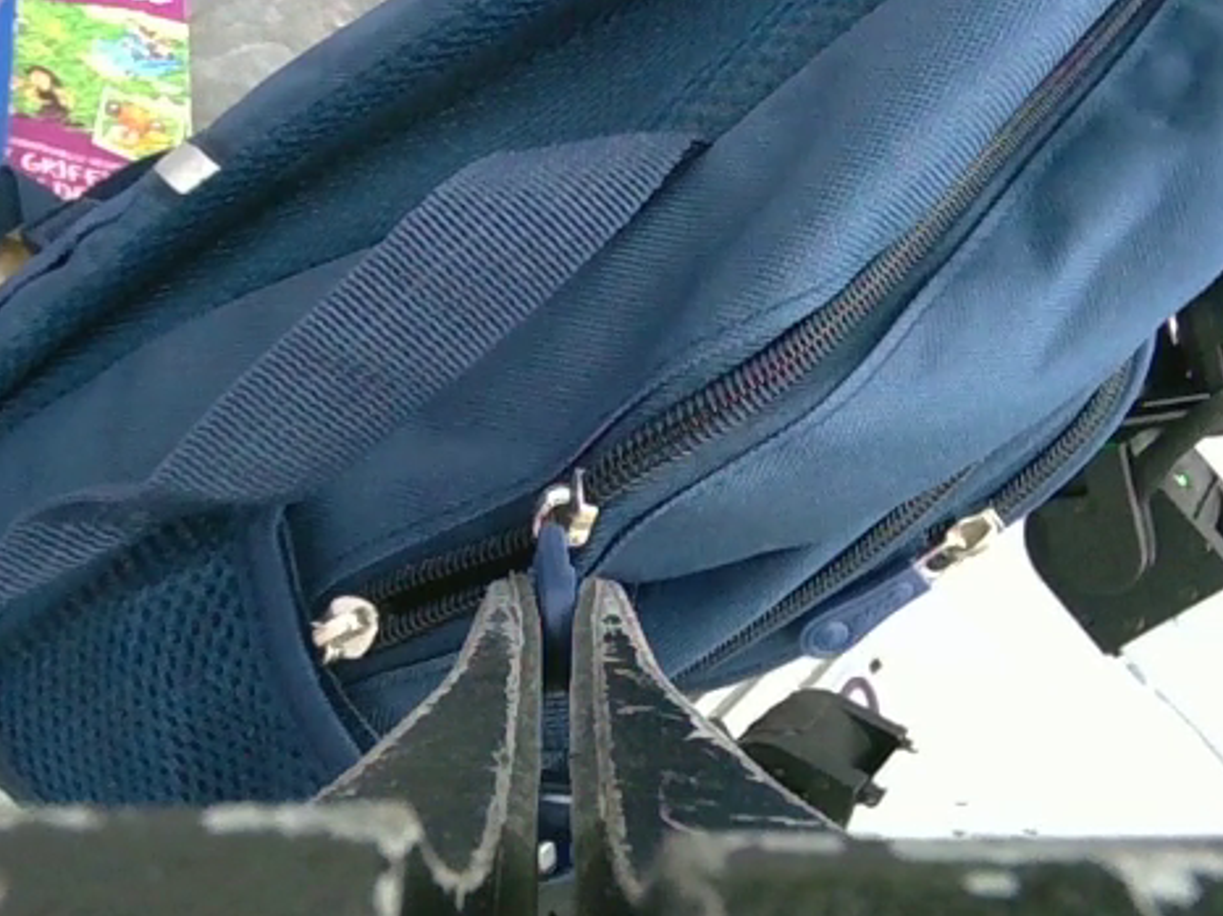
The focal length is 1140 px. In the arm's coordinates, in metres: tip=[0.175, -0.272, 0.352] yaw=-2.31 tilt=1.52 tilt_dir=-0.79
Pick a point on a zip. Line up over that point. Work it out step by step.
Zip: at (423, 597)
Where the gripper would land: (298, 749)
Offset right in the picture ≈ 0.005 m
Offset up in the picture ≈ 0.021 m
Picture right, in the arm's axes = (cos(yaw), sin(yaw)) = (cos(-2.31), sin(-2.31)) = (-0.674, -0.739)
Picture up, in the arm's axes = (-sin(yaw), cos(yaw)) = (0.739, -0.674)
Move = offset right × picture right + offset up × picture up = 0.005 × (-0.674, -0.739) + 0.021 × (0.739, -0.674) = (0.012, -0.018) m
Goal = tip + move = (0.175, -0.272) + (0.012, -0.018) = (0.187, -0.290) m
Distance to move = √(0.012² + (-0.018)²) = 0.022 m
Lined up before moving (within 0.02 m)? 0.022 ≥ 0.02, so no
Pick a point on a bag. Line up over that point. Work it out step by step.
Bag: at (686, 253)
Where the gripper would land: (298, 749)
Offset right in the picture ≈ 0.008 m
Offset up in the picture ≈ 0.058 m
Picture right, in the arm's axes = (cos(yaw), sin(yaw)) = (cos(-2.31), sin(-2.31)) = (-0.674, -0.739)
Picture up, in the arm's axes = (-sin(yaw), cos(yaw)) = (0.739, -0.674)
Move = offset right × picture right + offset up × picture up = 0.008 × (-0.674, -0.739) + 0.058 × (0.739, -0.674) = (0.037, -0.045) m
Goal = tip + move = (0.175, -0.272) + (0.037, -0.045) = (0.212, -0.317) m
Distance to move = √(0.037² + (-0.045)²) = 0.058 m
Lined up before moving (within 0.02 m)? 0.058 ≥ 0.02, so no
